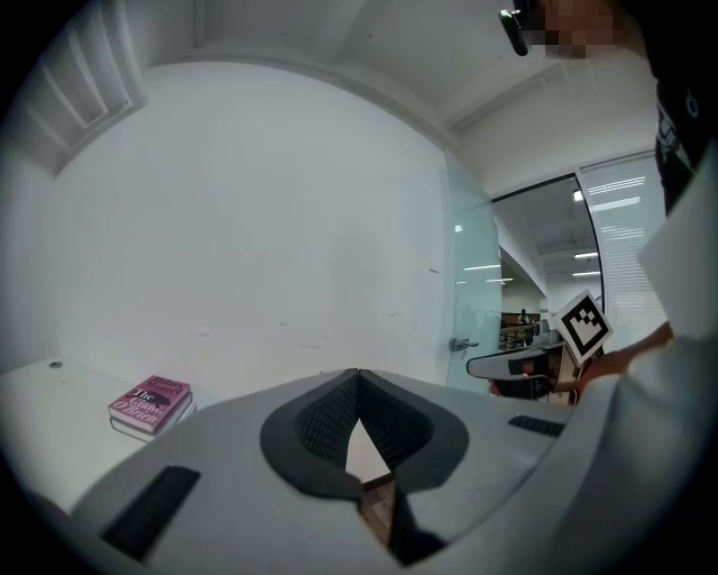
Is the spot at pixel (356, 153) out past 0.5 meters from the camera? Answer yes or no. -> yes
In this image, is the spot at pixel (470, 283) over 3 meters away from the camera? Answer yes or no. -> no
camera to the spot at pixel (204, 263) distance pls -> 0.456 meters
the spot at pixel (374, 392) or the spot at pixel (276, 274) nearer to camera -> the spot at pixel (374, 392)
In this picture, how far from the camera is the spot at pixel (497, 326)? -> 1.293 meters
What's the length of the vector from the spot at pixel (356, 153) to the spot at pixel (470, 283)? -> 1.142 meters
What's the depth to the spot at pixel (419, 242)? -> 0.920 meters
